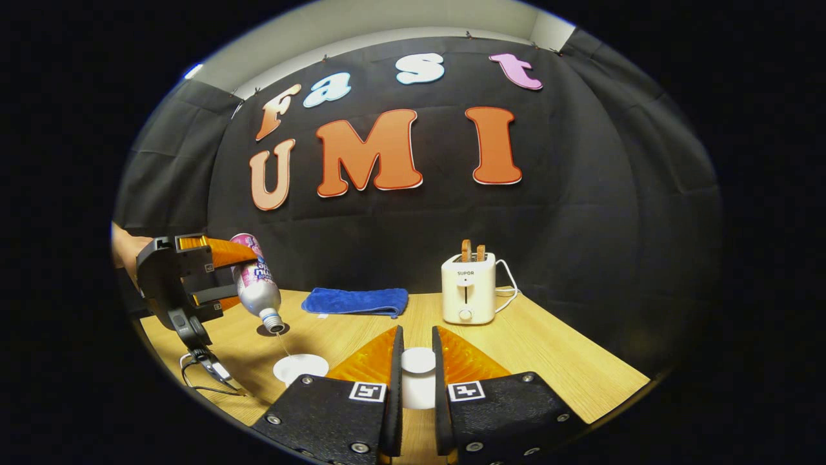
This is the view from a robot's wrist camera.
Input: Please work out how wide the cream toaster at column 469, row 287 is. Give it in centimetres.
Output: It measures about 11.8 cm.
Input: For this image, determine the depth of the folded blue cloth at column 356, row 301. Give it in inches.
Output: It's roughly 23.8 in from the lens.
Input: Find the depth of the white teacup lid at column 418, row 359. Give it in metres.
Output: About 0.102 m from the camera.
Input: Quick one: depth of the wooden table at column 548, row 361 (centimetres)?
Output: Roughly 21.8 cm.
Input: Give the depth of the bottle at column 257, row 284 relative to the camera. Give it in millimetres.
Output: It's roughly 215 mm from the lens.
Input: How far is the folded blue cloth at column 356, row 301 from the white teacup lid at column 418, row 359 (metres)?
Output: It comes to 0.555 m.
